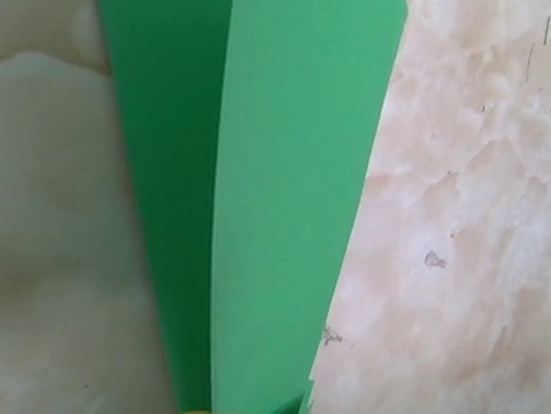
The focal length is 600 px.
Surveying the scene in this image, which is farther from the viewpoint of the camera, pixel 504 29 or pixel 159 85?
pixel 504 29

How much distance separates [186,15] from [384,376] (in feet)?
0.467

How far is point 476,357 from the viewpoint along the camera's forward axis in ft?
0.824

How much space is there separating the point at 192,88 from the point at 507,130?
0.475ft

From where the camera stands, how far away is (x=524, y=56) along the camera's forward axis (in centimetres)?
22.3

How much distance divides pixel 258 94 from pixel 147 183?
3.4 centimetres

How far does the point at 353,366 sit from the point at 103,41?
5.14 inches

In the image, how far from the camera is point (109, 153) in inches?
4.76

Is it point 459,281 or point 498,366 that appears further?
point 498,366

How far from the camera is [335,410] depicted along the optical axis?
0.194m

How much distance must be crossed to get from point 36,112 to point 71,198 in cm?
1.9

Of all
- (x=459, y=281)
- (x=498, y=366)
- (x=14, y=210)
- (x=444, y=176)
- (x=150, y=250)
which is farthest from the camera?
(x=498, y=366)

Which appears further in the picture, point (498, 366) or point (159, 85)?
point (498, 366)

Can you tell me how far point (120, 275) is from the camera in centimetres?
12.9

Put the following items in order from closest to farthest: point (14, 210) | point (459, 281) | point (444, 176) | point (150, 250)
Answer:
point (14, 210), point (150, 250), point (444, 176), point (459, 281)

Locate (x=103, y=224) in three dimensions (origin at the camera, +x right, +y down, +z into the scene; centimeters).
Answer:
(-3.7, 0.4, 12.3)

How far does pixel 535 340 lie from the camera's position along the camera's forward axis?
286 mm

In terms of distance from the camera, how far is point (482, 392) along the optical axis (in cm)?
26.2

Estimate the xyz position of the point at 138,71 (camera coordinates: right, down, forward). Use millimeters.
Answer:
(-28, -27, 118)

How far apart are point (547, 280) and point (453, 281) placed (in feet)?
0.259

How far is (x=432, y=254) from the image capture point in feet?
0.694

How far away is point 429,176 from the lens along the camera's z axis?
201 millimetres

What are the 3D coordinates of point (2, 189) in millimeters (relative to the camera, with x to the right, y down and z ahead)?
(-51, -3, 107)
